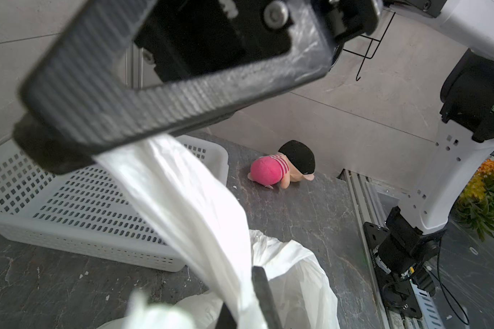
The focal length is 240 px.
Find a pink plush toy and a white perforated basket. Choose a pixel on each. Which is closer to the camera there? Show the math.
Pink plush toy: at (289, 166), depth ≈ 63.8 cm
White perforated basket: at (70, 213), depth ≈ 43.4 cm
Depths: 43.4 < 63.8
Answer: white perforated basket
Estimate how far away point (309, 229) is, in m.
0.557
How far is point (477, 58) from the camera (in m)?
0.300
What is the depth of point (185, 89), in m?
0.064
